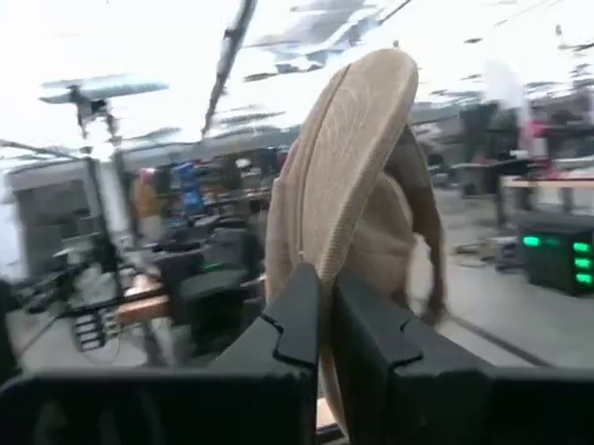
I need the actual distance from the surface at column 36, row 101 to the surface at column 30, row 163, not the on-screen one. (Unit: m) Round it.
roughly 0.6 m
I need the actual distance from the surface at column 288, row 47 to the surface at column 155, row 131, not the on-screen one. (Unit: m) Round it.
roughly 1.7 m
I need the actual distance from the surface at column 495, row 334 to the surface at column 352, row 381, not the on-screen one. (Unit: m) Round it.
roughly 2.9 m
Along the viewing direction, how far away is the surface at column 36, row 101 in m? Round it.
roughly 3.7 m
